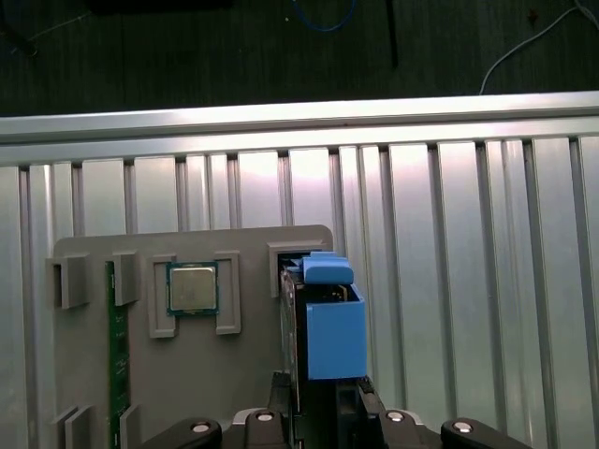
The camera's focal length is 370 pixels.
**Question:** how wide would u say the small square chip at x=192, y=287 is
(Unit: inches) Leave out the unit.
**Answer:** 1.3

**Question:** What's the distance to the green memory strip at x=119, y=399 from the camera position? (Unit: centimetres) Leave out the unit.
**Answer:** 25.2

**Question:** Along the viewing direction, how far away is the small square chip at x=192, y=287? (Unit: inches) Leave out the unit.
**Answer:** 10.2

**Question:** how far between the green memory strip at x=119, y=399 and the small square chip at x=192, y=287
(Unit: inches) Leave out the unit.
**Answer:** 3.6

